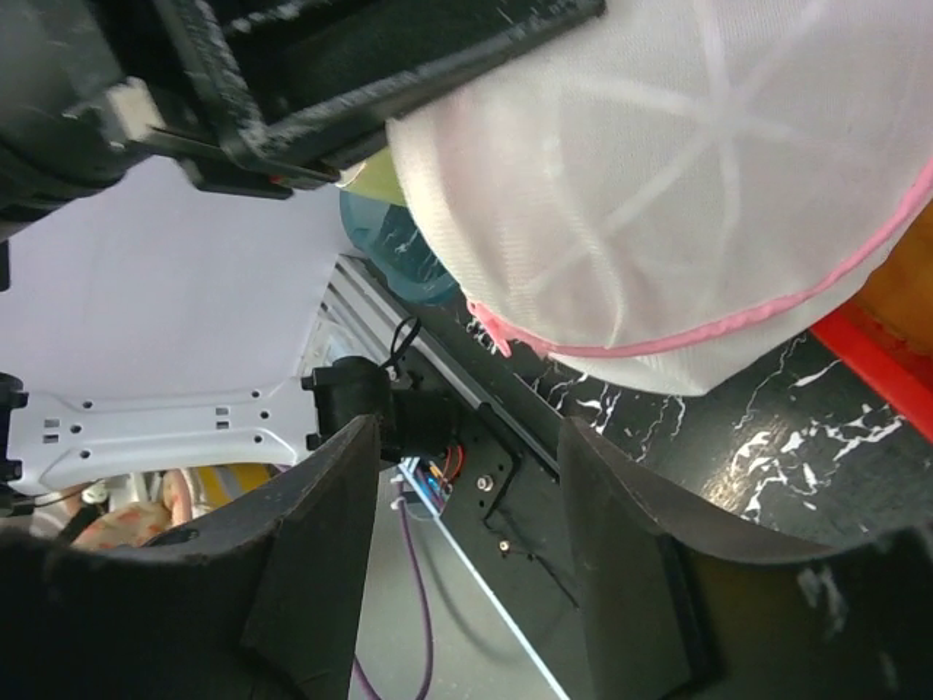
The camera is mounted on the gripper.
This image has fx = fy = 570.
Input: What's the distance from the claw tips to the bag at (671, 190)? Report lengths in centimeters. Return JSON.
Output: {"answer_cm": 8.2}
